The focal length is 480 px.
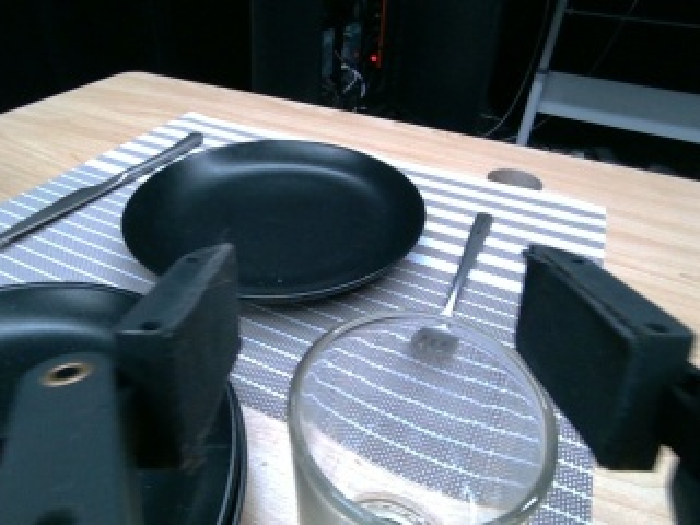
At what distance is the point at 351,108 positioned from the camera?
1.852 metres

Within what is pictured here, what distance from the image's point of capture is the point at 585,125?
6.356ft

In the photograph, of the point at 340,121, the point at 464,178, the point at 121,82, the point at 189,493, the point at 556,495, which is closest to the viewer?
the point at 189,493

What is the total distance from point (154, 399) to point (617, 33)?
78.23 inches

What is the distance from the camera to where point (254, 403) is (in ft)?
0.781

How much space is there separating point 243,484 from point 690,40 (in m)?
1.962

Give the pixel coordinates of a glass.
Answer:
[423,421]

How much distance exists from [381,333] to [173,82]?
1.982ft

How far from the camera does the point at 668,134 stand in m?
1.574

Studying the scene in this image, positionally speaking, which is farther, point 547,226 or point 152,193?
point 547,226

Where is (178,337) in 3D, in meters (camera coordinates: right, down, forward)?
(-0.025, 0.011, 0.068)

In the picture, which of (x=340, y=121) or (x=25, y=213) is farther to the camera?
(x=340, y=121)

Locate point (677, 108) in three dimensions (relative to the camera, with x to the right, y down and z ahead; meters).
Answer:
(1.046, -0.494, 1.532)

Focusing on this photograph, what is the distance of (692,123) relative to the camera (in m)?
1.534

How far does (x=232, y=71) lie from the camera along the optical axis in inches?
57.50

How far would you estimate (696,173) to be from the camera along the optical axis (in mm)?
1827

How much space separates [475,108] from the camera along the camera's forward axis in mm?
1602

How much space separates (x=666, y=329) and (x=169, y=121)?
1.789 ft
